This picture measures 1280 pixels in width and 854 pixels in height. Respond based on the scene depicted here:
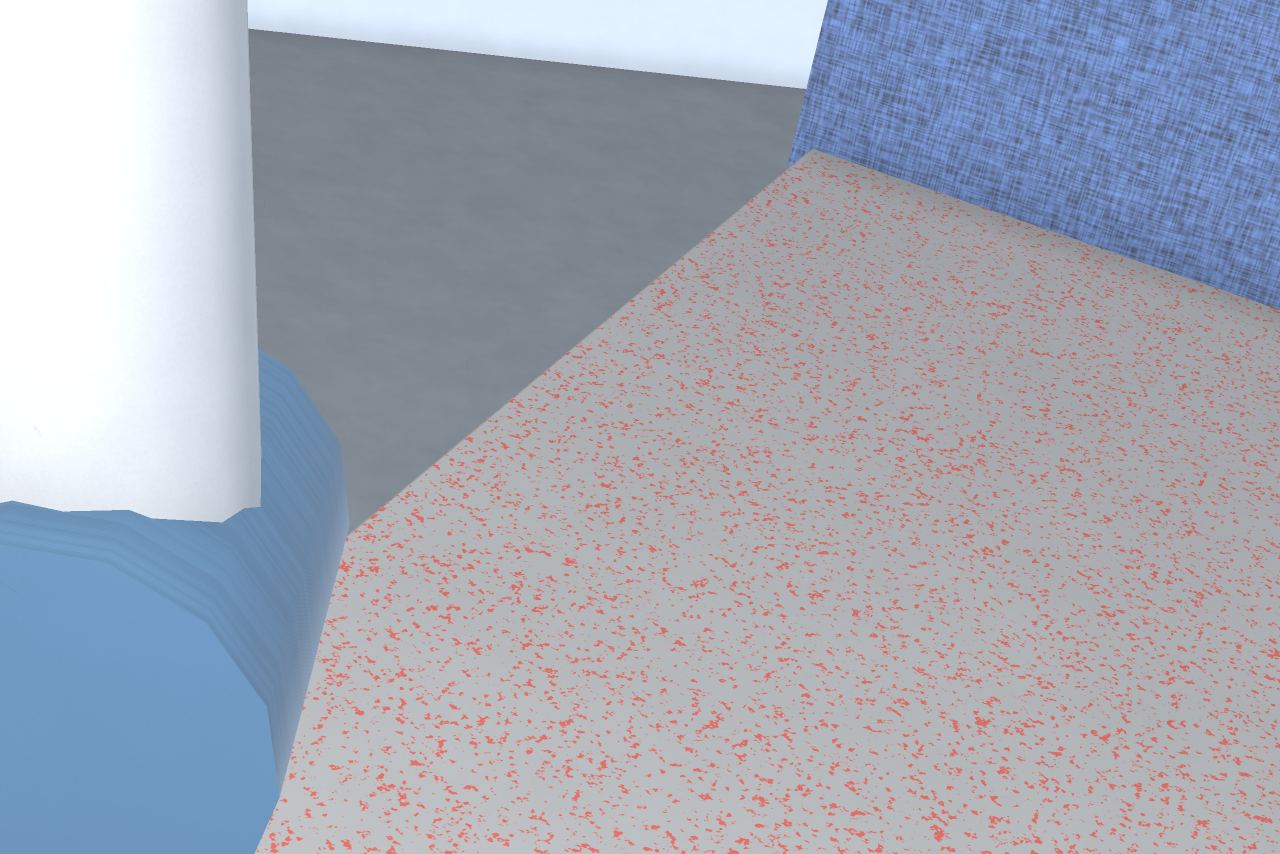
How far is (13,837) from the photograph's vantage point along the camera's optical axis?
49.7cm

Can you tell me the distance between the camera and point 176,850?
19.58 inches

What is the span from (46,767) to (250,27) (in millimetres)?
2781

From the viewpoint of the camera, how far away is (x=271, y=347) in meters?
2.421

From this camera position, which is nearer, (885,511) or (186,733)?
(186,733)

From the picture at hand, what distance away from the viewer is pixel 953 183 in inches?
51.72

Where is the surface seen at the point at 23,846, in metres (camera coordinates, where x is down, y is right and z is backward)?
(0.087, -0.128, -0.498)

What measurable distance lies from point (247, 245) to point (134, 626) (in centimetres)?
8.0

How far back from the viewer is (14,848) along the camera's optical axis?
1.635 feet

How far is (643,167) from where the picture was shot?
3024 millimetres

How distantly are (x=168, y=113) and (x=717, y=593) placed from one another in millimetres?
494

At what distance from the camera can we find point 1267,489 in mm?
1081

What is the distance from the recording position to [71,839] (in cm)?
49.7

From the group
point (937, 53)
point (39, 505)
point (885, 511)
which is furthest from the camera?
point (937, 53)

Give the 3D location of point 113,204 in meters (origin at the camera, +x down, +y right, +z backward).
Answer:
(-0.042, -0.099, -0.451)

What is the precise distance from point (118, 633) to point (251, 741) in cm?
3.5

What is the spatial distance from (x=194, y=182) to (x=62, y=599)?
0.086 m

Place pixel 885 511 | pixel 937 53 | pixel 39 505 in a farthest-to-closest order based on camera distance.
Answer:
1. pixel 937 53
2. pixel 885 511
3. pixel 39 505

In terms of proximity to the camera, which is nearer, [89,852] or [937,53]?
[89,852]

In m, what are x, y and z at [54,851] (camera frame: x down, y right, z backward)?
(0.088, -0.122, -0.498)

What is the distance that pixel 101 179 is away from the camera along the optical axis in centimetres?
44.7

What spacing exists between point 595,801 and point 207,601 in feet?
1.088
